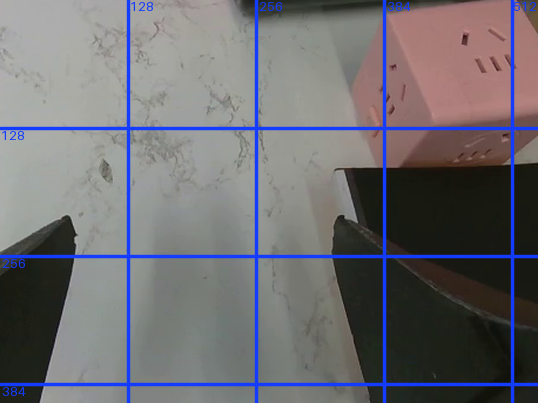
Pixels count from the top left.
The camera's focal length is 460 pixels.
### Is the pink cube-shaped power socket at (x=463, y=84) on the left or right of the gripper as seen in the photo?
Right, judging by the image.

